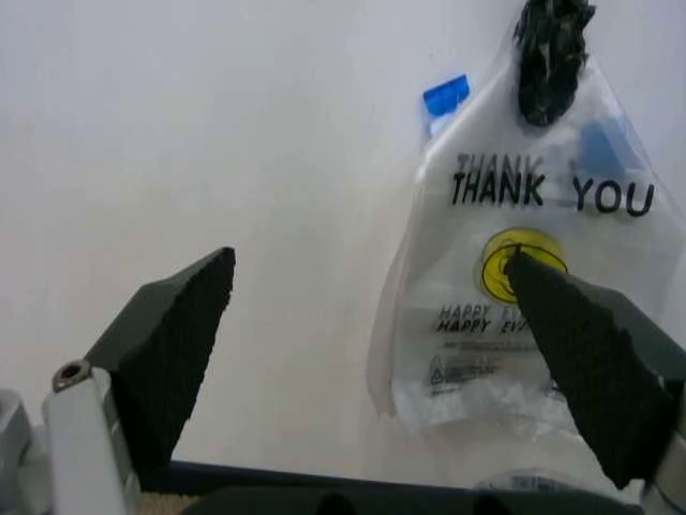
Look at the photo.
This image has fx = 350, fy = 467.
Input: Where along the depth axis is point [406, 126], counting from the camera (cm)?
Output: It's roughly 43.8 cm from the lens.
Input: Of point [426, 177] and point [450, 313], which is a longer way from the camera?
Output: point [450, 313]
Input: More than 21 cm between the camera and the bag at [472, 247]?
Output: Yes.
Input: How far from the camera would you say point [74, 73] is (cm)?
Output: Estimated at 41.3 cm.
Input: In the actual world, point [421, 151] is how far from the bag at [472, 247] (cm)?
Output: It comes to 11.2 cm.
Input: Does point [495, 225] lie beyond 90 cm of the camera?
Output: No.
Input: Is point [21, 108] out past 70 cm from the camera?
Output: No.
